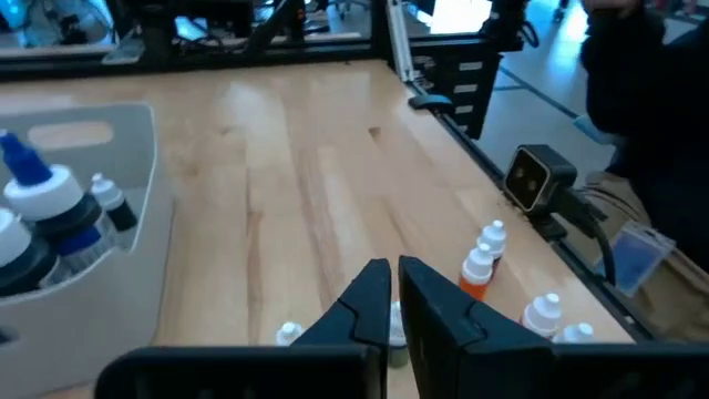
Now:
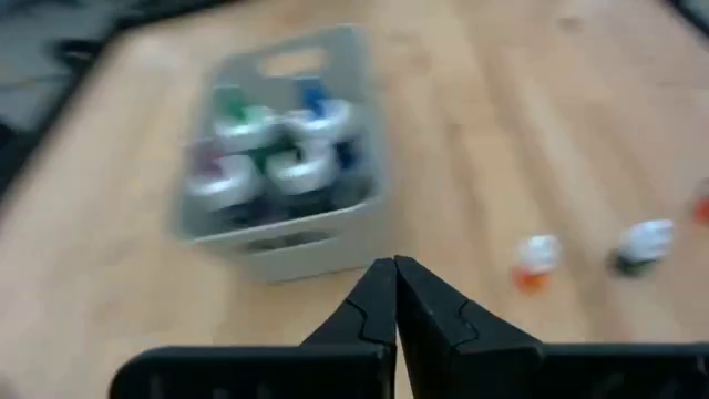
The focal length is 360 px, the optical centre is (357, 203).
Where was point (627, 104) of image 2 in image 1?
[413, 200]
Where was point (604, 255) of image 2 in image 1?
hidden
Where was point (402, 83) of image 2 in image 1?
[217, 170]
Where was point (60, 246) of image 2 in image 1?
out of view
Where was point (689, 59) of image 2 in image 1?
[460, 167]
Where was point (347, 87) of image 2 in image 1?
[147, 167]
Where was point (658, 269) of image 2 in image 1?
hidden
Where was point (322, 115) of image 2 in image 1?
[38, 182]
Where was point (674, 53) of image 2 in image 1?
[450, 162]
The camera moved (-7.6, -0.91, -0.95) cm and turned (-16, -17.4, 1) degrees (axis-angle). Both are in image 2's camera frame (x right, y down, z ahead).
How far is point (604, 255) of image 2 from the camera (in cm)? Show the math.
Same point in image 1: hidden, so can't triangulate
Depth by eye: about 22.0 cm
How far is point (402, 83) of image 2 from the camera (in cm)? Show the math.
Same point in image 1: (217, 170)
Lens distortion: small
Without the rotation = (217, 170) rotated by (16, 17.4, -1) degrees = (327, 70)
Parallax in x = 327 - 402 = -75 px
Pixels from centre = 327 - 357 = -30 px
Depth = (focal length * move right - pixels from centre * move ahead) / parallax = (360 * (-7.6) - (-30) * (-0.95)) / (-75) = (-2736 - 28.5) / (-75) = -2764.5 / (-75) = 36.9 cm
